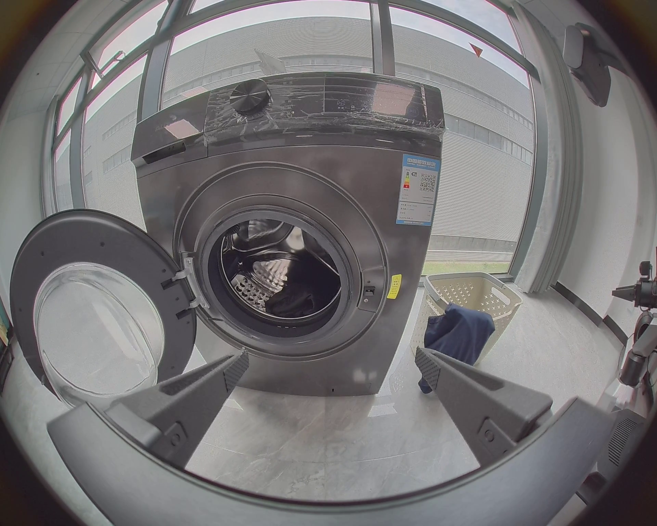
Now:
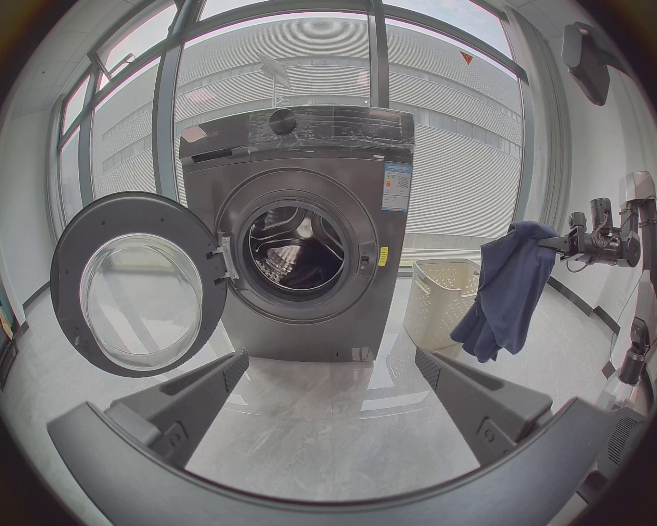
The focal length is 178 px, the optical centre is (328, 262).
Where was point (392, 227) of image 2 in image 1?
[409, 247]
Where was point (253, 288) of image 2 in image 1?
[227, 320]
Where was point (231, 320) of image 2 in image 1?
[207, 350]
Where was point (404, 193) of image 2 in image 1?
[429, 200]
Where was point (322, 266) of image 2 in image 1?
[315, 290]
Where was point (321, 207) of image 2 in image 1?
[309, 220]
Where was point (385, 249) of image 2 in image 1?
[398, 277]
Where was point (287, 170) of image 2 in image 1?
[257, 166]
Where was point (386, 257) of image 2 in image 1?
[398, 288]
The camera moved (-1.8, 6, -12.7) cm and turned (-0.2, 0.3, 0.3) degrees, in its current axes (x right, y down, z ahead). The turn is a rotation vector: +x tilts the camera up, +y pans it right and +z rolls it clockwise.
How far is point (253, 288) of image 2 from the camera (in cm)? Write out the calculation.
Same point in image 1: (227, 320)
Lens distortion: too large to triangulate
Estimated depth ≈ 50.7 cm
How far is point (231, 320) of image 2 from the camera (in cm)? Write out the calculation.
Same point in image 1: (207, 350)
Lens distortion: too large to triangulate
Estimated depth ≈ 56.3 cm
